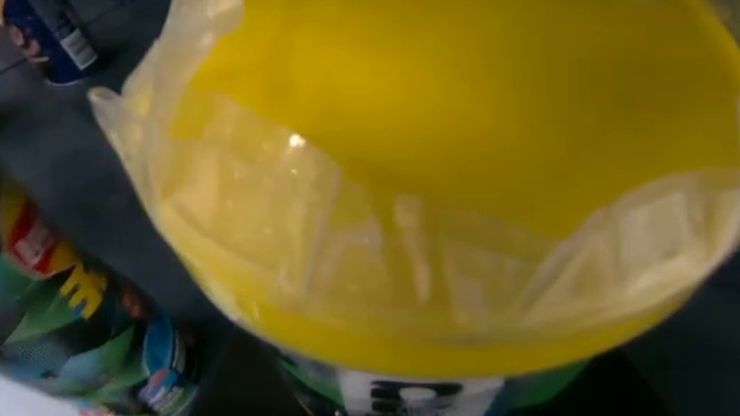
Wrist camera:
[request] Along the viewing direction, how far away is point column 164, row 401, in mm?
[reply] approximately 246 millimetres
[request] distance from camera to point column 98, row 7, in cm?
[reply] approximately 55.9 centimetres
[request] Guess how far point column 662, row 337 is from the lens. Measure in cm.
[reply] approximately 28.5 centimetres
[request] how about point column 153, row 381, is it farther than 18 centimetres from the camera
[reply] yes
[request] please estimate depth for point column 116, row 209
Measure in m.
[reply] approximately 0.372 metres
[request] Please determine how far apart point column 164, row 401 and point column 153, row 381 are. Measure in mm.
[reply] approximately 20 millimetres
